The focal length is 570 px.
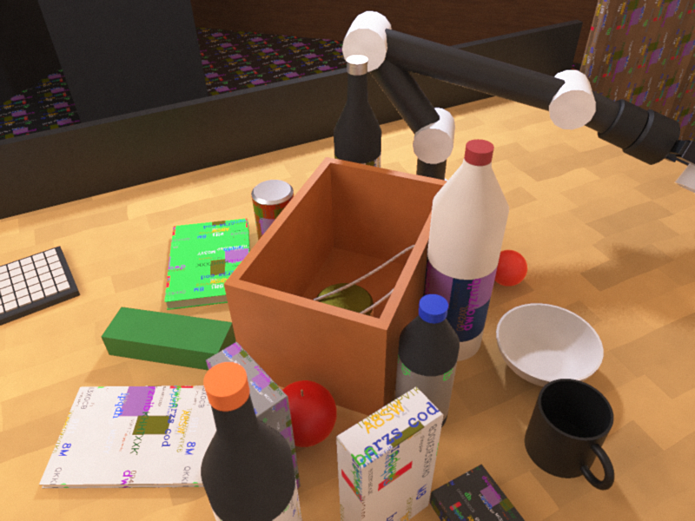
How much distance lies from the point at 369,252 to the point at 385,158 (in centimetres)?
31.7

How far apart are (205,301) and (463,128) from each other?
72.4 cm

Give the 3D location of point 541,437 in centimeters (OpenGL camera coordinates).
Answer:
(21.8, -19.8, -64.0)

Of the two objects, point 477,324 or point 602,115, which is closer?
point 477,324

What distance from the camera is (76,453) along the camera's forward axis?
68.0 cm

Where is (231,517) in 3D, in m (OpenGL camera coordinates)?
(-0.094, -0.209, -0.462)

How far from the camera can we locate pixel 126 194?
110.1 centimetres

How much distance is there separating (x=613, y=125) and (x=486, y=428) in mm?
516

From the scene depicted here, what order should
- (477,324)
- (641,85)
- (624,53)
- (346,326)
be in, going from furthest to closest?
1. (641,85)
2. (624,53)
3. (477,324)
4. (346,326)

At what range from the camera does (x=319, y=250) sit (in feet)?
2.970

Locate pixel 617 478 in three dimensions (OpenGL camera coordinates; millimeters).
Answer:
(311, -251, -657)

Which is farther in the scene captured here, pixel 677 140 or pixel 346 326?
pixel 677 140

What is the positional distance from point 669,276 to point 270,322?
2.125 ft

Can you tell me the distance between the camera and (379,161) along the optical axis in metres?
0.914

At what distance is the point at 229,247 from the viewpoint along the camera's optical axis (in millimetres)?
949

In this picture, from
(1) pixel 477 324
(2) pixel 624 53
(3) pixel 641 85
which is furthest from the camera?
(3) pixel 641 85

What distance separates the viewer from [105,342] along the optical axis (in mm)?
785

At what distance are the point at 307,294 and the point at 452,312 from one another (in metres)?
0.253

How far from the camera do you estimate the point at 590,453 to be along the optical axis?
0.625 metres

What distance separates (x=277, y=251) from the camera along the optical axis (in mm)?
754

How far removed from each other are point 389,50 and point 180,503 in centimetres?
68.6

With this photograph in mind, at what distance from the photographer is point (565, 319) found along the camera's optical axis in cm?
79.6
